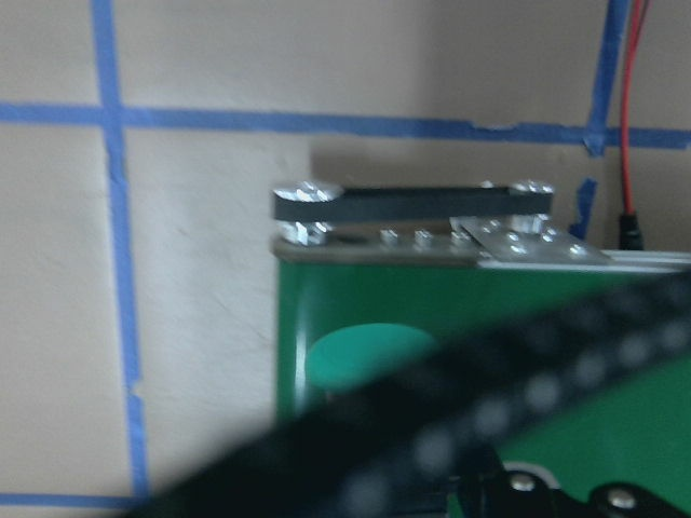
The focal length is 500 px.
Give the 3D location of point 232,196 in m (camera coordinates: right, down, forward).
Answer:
(-0.059, -0.033, 0.257)

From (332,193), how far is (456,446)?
4.08 inches

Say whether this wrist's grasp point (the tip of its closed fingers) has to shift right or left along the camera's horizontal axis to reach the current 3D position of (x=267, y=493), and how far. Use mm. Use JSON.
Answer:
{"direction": "left", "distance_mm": 30}

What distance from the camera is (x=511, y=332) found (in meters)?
0.156

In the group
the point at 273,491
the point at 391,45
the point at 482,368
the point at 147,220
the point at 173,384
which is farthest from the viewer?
the point at 173,384

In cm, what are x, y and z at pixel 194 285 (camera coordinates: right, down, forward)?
(-8.3, 1.3, 27.1)

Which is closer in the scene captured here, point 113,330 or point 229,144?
point 229,144

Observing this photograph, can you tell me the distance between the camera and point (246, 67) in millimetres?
238

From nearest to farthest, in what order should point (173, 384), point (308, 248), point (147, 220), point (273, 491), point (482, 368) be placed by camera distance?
point (273, 491), point (482, 368), point (308, 248), point (147, 220), point (173, 384)

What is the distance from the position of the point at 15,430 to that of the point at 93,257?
125mm

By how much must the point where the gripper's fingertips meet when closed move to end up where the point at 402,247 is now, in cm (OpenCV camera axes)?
(0.9, -6.3, 3.8)

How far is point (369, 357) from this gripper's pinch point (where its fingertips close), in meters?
0.051

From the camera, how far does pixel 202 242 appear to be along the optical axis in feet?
0.865

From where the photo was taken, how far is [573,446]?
0.225 m

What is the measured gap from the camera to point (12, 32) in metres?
0.230

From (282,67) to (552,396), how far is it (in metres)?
0.185

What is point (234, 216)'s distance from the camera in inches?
10.23

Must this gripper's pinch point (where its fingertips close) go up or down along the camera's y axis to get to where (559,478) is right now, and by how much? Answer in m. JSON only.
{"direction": "down", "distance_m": 0.043}

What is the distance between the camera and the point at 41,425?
0.971 ft

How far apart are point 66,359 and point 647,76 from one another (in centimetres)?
34.2

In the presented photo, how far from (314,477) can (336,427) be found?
0.016 meters

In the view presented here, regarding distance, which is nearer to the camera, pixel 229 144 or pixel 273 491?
pixel 273 491

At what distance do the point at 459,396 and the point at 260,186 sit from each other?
159mm

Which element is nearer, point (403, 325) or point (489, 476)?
point (489, 476)

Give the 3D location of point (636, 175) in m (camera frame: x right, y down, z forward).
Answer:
(0.150, -0.045, 0.260)

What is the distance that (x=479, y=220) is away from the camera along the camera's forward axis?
0.219 meters

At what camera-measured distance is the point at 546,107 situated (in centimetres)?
24.8
